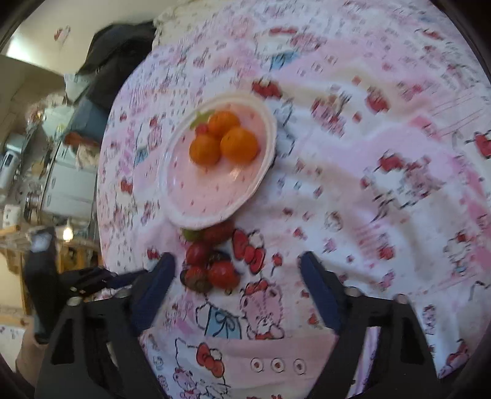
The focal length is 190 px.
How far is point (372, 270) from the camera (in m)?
0.114
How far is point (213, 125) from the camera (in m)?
0.229
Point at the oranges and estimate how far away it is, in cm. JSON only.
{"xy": [236, 144], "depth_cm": 19.9}
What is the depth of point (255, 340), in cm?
14.8
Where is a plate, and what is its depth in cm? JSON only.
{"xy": [209, 190], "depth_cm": 25.0}
